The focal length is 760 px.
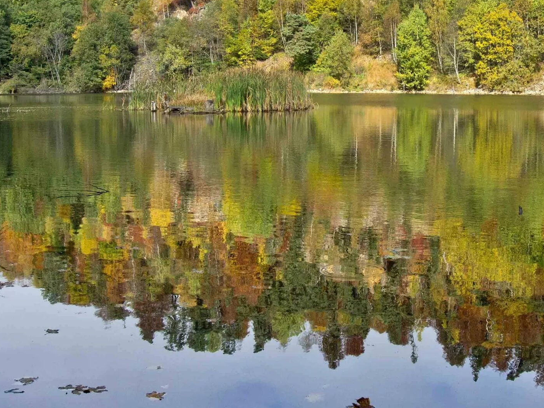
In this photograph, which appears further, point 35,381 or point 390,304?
point 390,304

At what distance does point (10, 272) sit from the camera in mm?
11442

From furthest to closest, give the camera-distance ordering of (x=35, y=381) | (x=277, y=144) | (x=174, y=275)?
(x=277, y=144), (x=174, y=275), (x=35, y=381)

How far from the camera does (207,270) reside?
10654 millimetres

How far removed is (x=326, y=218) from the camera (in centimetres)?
1395

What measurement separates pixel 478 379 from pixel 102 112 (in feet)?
149

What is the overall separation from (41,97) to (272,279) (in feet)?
252

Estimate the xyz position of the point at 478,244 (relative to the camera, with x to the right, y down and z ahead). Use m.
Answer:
(3.21, 0.64, 11.53)

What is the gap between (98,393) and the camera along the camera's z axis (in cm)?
700

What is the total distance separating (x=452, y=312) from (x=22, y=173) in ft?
50.7

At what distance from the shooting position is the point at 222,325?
8494 millimetres

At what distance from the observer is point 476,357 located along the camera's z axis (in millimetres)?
7254

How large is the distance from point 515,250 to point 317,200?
220 inches

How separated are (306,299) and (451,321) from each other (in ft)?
5.95

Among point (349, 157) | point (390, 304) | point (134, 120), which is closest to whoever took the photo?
point (390, 304)

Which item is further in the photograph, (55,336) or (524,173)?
(524,173)

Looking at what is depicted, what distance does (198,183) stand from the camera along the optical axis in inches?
736

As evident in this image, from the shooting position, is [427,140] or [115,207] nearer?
[115,207]

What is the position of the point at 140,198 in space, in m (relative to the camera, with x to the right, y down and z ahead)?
(-2.77, -0.14, 16.88)

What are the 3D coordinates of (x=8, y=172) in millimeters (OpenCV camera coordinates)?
(-6927, -877, 21457)

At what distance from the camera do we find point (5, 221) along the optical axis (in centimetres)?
1487

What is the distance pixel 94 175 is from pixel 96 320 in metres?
12.0

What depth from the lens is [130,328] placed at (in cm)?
868
